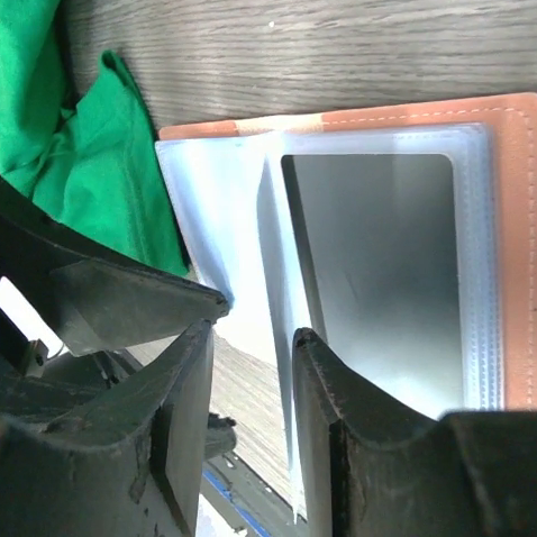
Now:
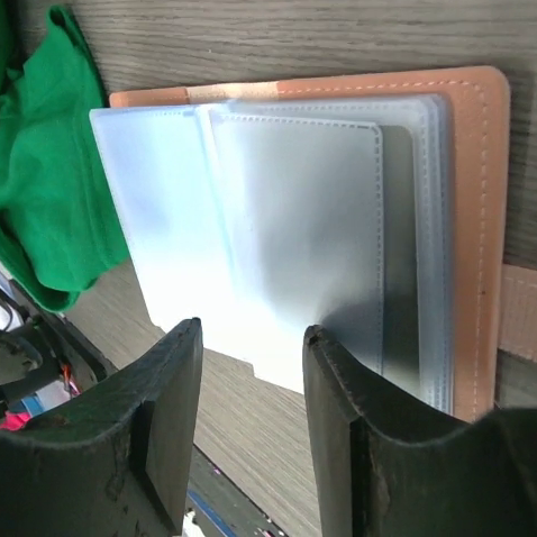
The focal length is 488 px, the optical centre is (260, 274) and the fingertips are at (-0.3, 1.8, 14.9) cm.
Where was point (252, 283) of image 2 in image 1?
[296, 298]
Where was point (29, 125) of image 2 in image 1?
[82, 160]
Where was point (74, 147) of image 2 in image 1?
[125, 179]
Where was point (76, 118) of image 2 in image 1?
[127, 152]
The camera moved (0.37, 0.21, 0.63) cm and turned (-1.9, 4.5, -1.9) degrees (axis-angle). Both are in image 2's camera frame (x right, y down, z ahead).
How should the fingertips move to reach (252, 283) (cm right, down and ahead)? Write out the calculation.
Same point in image 1: (296, 298)
Lens distortion: too large to triangulate
Depth by eye ≈ 16.1 cm
Right of the camera = (x - centre x) * depth / focal length = (252 - 260) * 16.1 / 488 = -0.3 cm
Down from the camera = (y - centre y) * depth / focal length = (283 - 274) * 16.1 / 488 = 0.3 cm
Offset = (right, down, depth) - fingertips = (-0.3, 0.3, 16.1) - (-0.3, 1.8, 14.9) = (0.0, -1.5, 1.2) cm
Would the fingertips close on that exact spot? no
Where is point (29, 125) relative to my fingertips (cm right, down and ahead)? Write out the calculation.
Same point in image 1: (82, 160)
Lens distortion: small, but the point shifts too little to triangulate reliably
Depth by eye ≈ 25.2 cm
Right of the camera = (x - centre x) * depth / focal length = (29 - 260) * 25.2 / 488 = -11.9 cm
Down from the camera = (y - centre y) * depth / focal length = (125 - 274) * 25.2 / 488 = -7.7 cm
Offset = (right, down, depth) - fingertips = (-11.9, -7.7, 25.2) - (-0.3, 1.8, 14.9) = (-11.6, -9.5, 10.3) cm
Would the fingertips close on that exact spot? no
